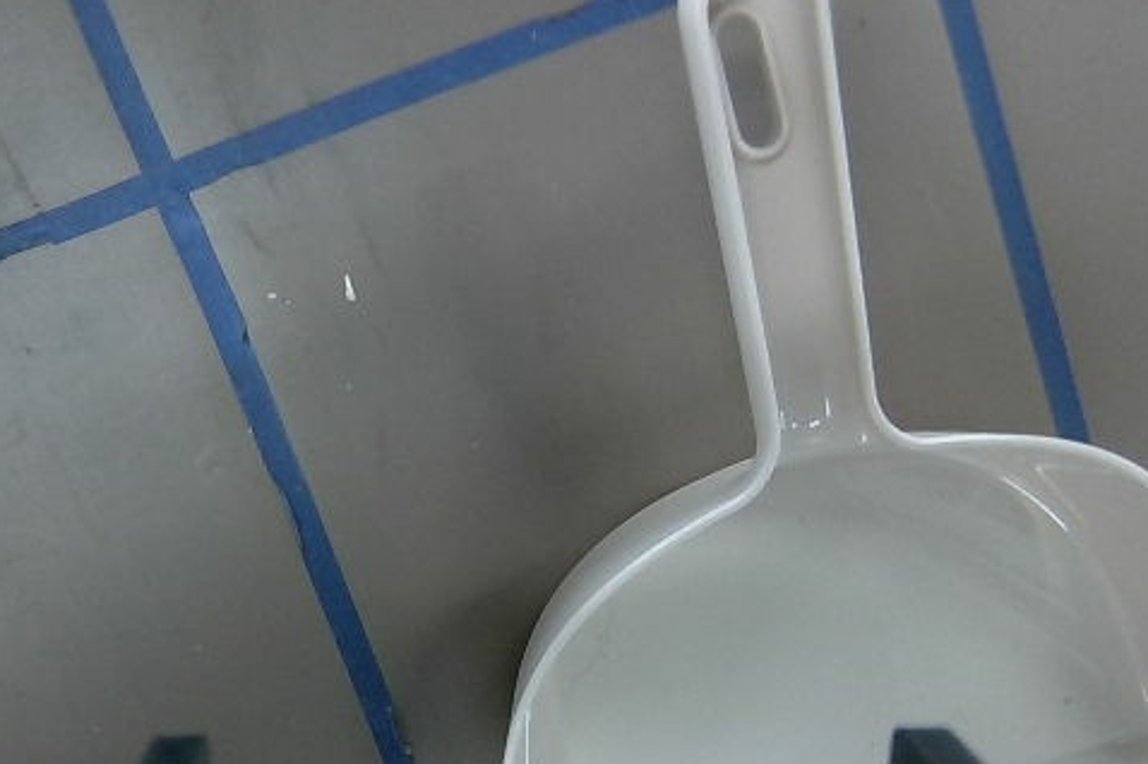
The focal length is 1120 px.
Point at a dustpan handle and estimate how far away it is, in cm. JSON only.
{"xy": [798, 277], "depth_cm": 27.3}
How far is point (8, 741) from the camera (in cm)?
35.5
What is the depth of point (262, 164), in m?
0.331
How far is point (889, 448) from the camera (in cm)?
31.7
